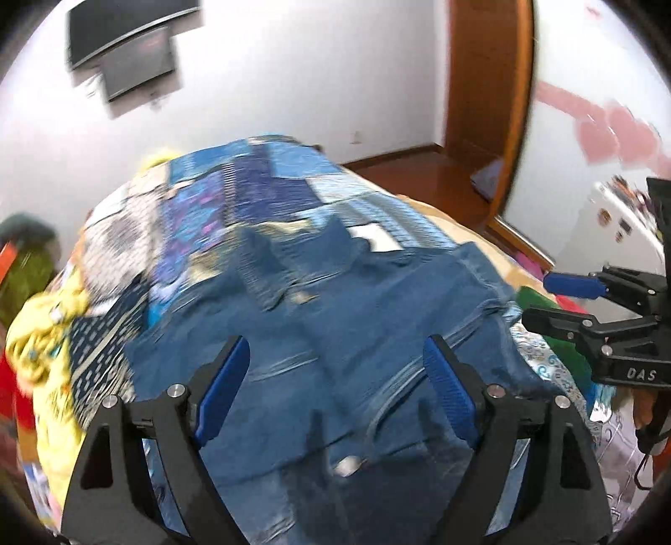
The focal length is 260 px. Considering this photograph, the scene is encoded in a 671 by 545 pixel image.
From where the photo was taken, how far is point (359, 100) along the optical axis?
4.831 ft

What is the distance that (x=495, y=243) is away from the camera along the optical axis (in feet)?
3.811

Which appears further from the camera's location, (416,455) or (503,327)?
(503,327)

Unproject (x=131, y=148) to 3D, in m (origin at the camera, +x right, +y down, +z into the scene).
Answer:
(-1.092, -0.651, 0.927)

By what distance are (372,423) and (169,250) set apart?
486 mm

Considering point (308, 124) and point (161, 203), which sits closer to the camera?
point (161, 203)

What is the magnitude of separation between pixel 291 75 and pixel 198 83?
53.2cm

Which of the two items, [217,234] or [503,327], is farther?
[217,234]

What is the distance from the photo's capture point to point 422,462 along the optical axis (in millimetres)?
160

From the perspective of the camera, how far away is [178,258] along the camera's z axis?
42.5 cm

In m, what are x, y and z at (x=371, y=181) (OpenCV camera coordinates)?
(0.248, -0.613, 1.690)

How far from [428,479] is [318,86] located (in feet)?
5.677

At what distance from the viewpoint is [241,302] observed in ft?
0.997

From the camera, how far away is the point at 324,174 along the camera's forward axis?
26.08 inches

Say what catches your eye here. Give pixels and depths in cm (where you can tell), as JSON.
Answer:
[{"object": "blue denim jacket", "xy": [378, 294], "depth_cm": 31.2}, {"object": "wooden door", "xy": [485, 105], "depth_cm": 135.3}, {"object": "screen", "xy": [126, 54]}, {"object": "dotted navy cloth", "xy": [96, 348]}]

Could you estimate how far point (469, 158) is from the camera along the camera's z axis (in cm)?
175.4

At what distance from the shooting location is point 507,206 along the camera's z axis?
1.089 m

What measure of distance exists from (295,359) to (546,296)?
386 millimetres
